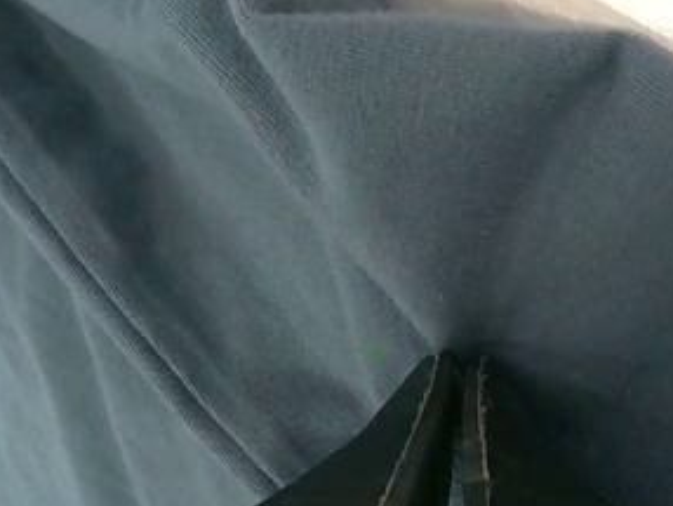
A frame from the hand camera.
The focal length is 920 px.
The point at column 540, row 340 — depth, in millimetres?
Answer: About 121 millimeters.
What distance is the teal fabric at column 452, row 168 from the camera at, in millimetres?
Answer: Approximately 120 millimeters.
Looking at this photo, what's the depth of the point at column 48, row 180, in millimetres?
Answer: 204 millimeters, roughly.
